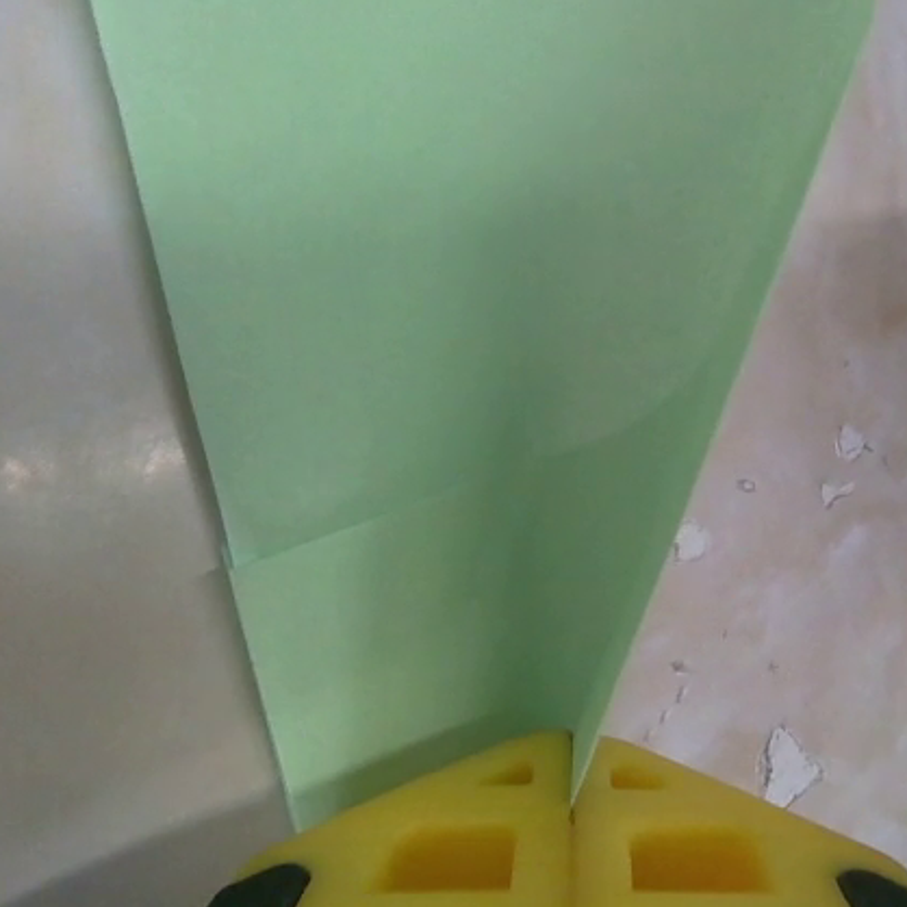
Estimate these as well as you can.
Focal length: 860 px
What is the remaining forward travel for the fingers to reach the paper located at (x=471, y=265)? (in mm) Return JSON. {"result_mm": 30}
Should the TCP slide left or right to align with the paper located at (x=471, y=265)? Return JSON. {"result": "left"}
